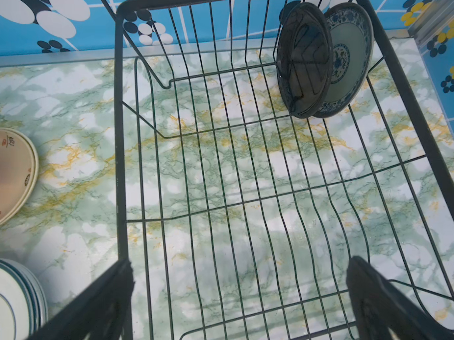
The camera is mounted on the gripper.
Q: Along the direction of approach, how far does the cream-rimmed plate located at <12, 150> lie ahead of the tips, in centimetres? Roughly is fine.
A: 24cm
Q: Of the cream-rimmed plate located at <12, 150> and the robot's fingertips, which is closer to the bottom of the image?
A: The robot's fingertips
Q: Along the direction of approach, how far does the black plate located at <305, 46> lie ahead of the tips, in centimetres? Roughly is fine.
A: 29cm
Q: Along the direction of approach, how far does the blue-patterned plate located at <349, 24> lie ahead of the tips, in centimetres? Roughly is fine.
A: 27cm
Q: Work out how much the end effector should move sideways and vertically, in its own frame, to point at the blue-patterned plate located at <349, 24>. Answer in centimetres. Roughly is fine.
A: Right 15cm; up 9cm
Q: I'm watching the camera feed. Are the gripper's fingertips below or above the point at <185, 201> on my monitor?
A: Below
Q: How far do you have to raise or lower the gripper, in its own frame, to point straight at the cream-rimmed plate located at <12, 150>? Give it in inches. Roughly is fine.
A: Down 3in
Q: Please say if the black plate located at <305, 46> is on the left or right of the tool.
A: Right
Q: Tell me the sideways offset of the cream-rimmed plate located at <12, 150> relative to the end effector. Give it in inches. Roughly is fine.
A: Left 14in
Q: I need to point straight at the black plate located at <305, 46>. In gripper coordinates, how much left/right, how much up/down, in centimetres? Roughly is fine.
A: Right 10cm; up 6cm
